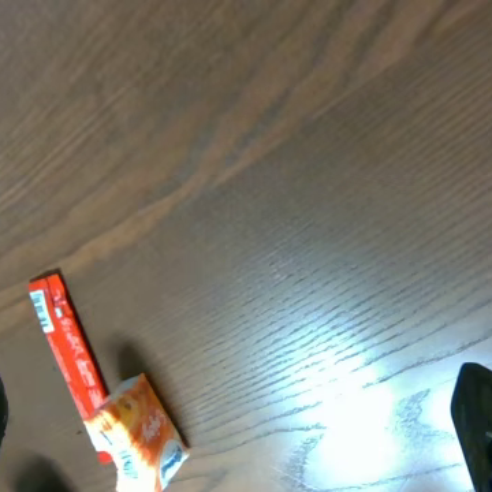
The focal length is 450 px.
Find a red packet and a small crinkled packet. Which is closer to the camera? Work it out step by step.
Red packet: at (59, 321), depth ≈ 33.7 cm
Small crinkled packet: at (133, 431), depth ≈ 29.6 cm
Comparison: 29.6 < 33.7
Answer: small crinkled packet
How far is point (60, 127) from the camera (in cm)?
31.0
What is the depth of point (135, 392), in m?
0.317
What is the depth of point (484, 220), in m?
0.247
